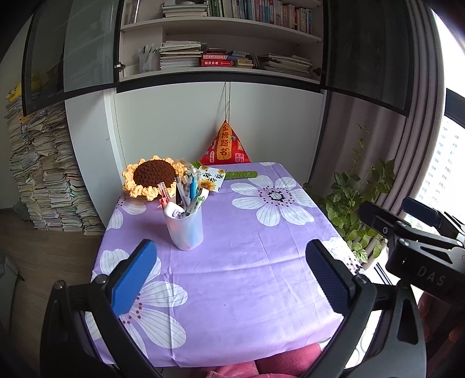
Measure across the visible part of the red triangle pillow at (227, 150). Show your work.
Physical span ~ 16.9 cm
Endpoints: (212, 141), (246, 162)
Span in the image = sqrt((246 - 212)**2 + (162 - 141)**2) = 40 px
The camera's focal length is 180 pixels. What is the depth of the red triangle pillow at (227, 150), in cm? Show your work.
Depth = focal length * physical span / span in the image = 180 * 16.9 / 40 = 76.0 cm
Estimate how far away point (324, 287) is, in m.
0.080
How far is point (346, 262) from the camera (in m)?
0.319
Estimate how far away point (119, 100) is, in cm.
58.8
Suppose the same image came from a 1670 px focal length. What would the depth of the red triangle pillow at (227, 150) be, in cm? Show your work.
Depth = focal length * physical span / span in the image = 1670 * 16.9 / 40 = 705.6 cm
